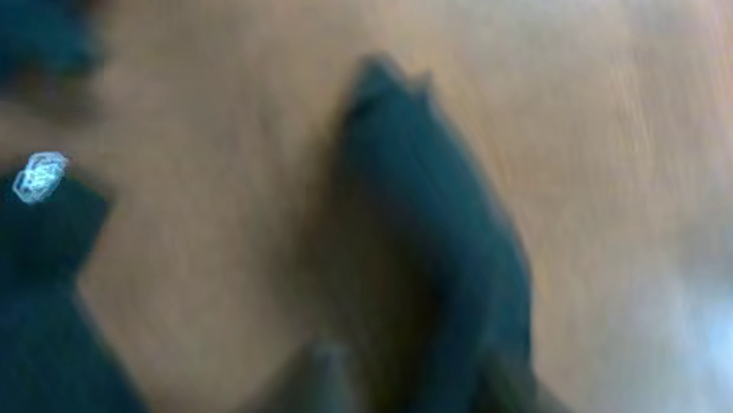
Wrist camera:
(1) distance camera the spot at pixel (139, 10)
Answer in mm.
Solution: 254 millimeters
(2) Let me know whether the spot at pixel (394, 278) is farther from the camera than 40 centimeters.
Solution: nope
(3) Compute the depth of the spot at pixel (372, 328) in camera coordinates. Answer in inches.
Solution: 12 inches
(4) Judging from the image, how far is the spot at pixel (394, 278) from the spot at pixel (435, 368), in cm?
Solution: 6 centimeters
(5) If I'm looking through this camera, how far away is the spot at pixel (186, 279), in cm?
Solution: 30 centimeters
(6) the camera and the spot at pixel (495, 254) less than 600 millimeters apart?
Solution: yep
